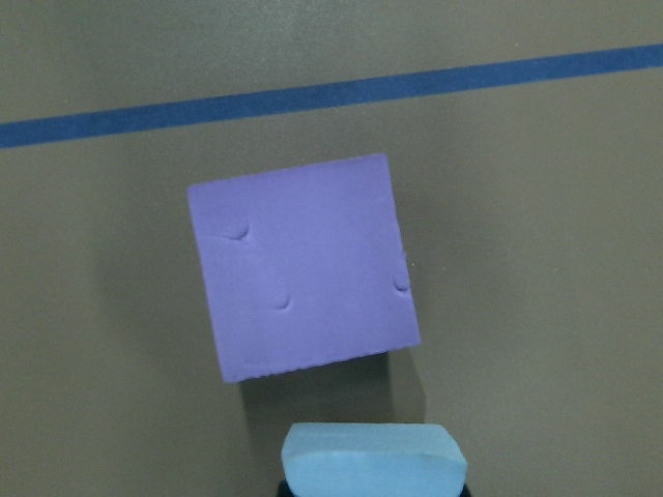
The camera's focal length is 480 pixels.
[INFO] the spot at pixel <76, 298> depth (centimeters): 19.9
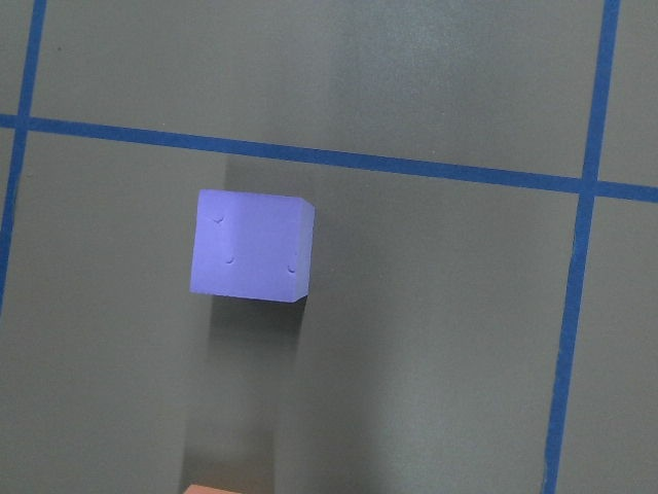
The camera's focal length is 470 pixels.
[INFO] the spot at pixel <186, 308> depth (centimeters): 34.0
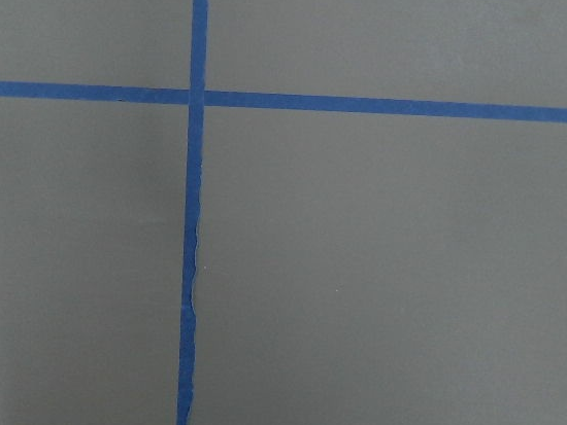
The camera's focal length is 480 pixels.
[INFO] the spot at pixel <163, 198> depth (centimeters): 31.4
